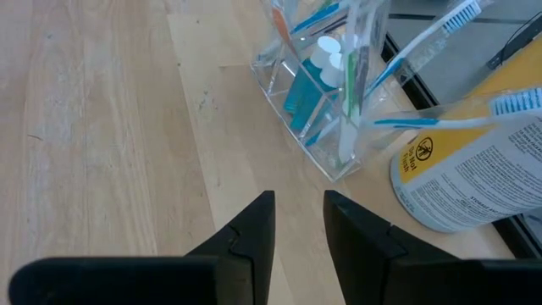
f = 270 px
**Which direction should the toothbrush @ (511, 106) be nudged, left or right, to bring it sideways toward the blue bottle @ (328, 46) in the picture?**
left

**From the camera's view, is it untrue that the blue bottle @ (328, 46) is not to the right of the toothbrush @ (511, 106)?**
no

